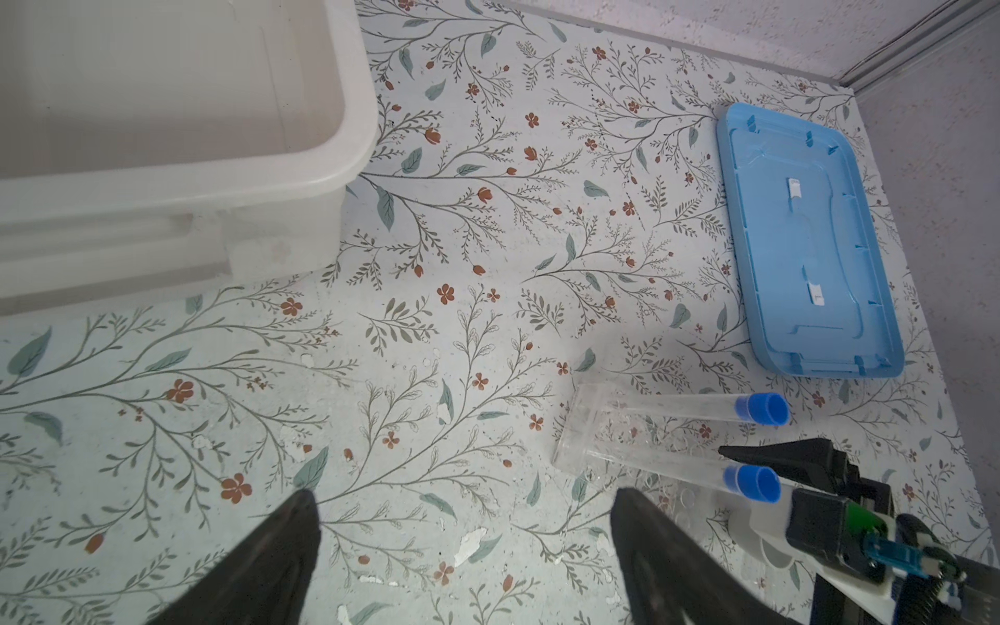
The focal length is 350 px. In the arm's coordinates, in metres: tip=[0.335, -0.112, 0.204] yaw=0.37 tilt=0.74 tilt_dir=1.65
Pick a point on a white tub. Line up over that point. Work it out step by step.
White tub: at (347, 135)
Spot straight below the gripper: (404, 436)
Offset right in the picture ≈ -0.042 m
Offset up in the picture ≈ 0.124 m
Picture right, in the arm's axes = (cos(yaw), sin(yaw)) = (cos(0.37), sin(0.37)) = (0.932, 0.362)
Picture up, in the arm's axes = (-sin(yaw), cos(yaw)) = (-0.362, 0.932)
Move = offset right × picture right + offset up × picture up = -0.042 × (0.932, 0.362) + 0.124 × (-0.362, 0.932) = (-0.084, 0.100) m
Goal = tip + move = (0.335, -0.112) + (-0.084, 0.100) = (0.251, -0.012) m
Distance to move = √((-0.084)² + 0.100²) = 0.131 m
Already lined up (within 0.02 m)? 0.131 ≥ 0.02, so no
